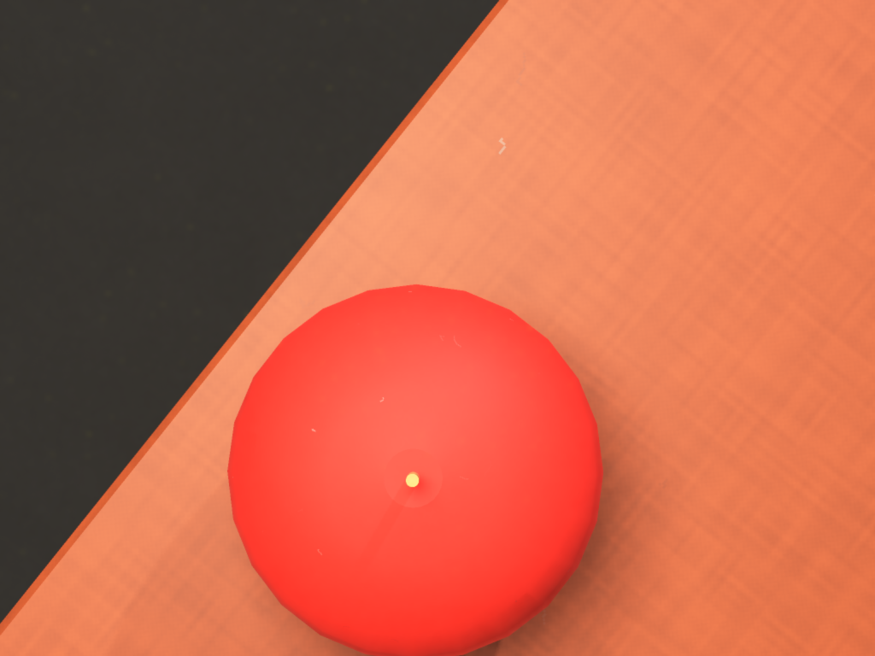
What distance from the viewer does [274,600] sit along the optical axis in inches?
17.25

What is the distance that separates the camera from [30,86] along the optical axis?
126.9 cm

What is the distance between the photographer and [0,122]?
4.162 ft

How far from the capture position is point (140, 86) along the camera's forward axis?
49.98 inches

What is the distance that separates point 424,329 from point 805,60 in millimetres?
130

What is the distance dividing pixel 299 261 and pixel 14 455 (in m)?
0.864

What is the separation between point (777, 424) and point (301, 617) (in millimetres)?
126

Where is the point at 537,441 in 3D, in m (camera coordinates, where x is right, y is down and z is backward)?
(0.020, 0.023, -0.372)

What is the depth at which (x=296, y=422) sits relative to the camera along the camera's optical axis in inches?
14.65

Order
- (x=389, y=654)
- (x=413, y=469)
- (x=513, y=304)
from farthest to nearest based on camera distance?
1. (x=513, y=304)
2. (x=389, y=654)
3. (x=413, y=469)

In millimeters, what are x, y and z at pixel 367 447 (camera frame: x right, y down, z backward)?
(-14, 24, -366)

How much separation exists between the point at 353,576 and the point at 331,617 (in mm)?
15

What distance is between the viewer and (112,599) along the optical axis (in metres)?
0.438

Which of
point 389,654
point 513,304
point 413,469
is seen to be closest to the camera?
point 413,469

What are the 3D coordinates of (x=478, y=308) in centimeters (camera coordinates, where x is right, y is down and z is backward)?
(0.9, -0.4, -38.8)

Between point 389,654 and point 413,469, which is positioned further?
point 389,654

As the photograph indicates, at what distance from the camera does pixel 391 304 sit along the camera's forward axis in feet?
1.263

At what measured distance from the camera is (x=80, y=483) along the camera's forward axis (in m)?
1.259

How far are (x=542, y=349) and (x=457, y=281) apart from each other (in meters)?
0.059

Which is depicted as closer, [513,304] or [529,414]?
[529,414]

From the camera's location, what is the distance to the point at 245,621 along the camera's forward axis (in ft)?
1.437

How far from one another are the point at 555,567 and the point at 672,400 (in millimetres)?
74

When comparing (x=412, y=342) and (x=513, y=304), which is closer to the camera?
(x=412, y=342)
